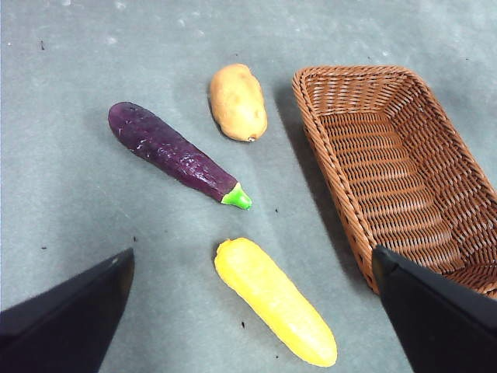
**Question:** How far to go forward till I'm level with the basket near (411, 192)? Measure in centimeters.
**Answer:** 28.9 centimeters or so.

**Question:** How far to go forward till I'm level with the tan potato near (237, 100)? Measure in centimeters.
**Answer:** 27.6 centimeters or so.

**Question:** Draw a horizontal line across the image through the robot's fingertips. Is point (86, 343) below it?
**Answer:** Yes.

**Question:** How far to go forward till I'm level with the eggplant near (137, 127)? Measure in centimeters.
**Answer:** 23.2 centimeters or so.

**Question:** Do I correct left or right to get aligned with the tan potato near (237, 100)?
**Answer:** I'd say left.

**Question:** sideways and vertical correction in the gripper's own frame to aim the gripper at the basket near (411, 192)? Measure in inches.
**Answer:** You'd move 7.6 inches right and 3.4 inches down.

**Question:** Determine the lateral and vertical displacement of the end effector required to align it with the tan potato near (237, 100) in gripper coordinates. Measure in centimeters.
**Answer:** Shift 1.9 centimeters left and 2.6 centimeters up.

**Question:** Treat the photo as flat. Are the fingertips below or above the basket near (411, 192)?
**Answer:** The fingertips appear below the basket near (411, 192) in the photo.

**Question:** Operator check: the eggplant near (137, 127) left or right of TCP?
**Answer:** I'm going with left.

